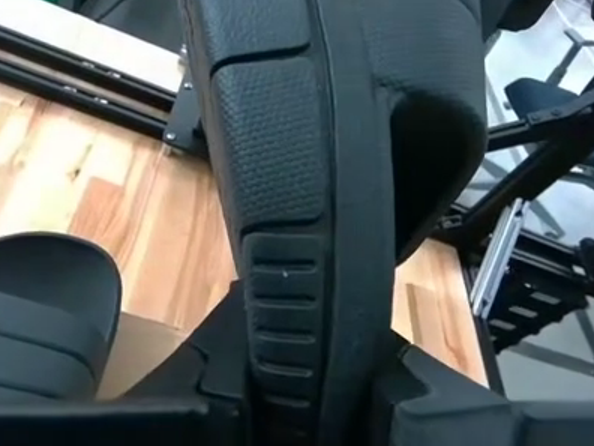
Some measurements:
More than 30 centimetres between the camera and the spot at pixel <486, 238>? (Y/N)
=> Y
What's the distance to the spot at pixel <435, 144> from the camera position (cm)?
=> 7.7 centimetres
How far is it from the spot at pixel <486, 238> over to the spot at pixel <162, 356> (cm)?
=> 52.8 centimetres
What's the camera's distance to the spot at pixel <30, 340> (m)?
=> 0.182 metres
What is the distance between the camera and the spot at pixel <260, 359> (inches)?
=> 2.8 inches
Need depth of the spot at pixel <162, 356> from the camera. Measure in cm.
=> 26.1 centimetres
